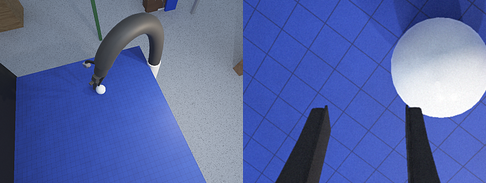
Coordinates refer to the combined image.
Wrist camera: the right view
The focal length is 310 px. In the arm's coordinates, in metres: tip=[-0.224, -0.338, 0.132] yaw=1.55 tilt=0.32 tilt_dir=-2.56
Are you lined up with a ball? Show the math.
Ball: at (441, 67)
Where the gripper would land: (392, 74)
Gap right in the picture ~ 0.027 m
Gap up in the picture ~ 0.011 m
Picture right, in the arm's axes = (cos(yaw), sin(yaw)) = (cos(1.55), sin(1.55)) = (0.021, 1.000)
Picture up, in the arm's axes = (-sin(yaw), cos(yaw)) = (-1.000, 0.021)
Move = gap right * picture right + gap up * picture up = 0.027 * (0.021, 1.000) + 0.011 * (-1.000, 0.021) = (-0.010, 0.027) m
New position = tip + move = (-0.224, -0.338) + (-0.010, 0.027) = (-0.234, -0.311) m
Distance to move = sqrt((-0.010)**2 + 0.027**2) = 0.029 m
Lined up (within 0.02 m)? 0.029 >= 0.02, so no
